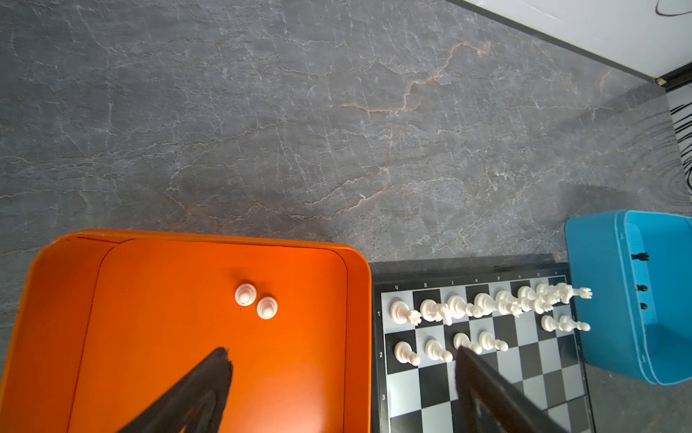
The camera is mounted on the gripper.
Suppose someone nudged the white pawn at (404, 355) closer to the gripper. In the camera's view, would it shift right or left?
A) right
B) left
B) left

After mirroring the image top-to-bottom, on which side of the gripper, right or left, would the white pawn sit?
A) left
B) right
B) right

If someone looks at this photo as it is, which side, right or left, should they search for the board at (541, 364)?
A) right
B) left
A) right

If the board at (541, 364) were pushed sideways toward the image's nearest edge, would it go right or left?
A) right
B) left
A) right

